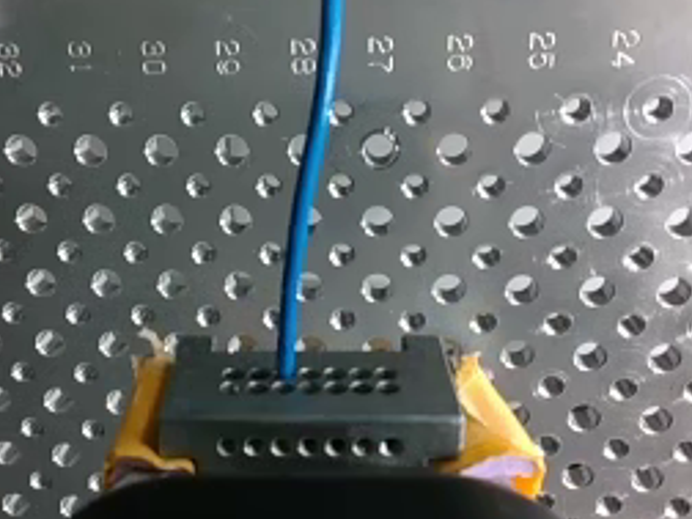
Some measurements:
The distance between the lens and the spot at pixel (x=652, y=366) is 24.2 cm.
The range from the camera to the spot at pixel (x=589, y=262) is 23.2 cm.
The depth of the spot at pixel (x=50, y=462) is 26.4 cm.
When the spot at pixel (x=221, y=243) and the spot at pixel (x=470, y=388) are compared by camera distance, the farther is the spot at pixel (x=221, y=243).
The spot at pixel (x=297, y=152) sits 22.4 cm from the camera.
A straight line from the spot at pixel (x=221, y=243) to the spot at pixel (x=589, y=262) would be 10.2 cm long.
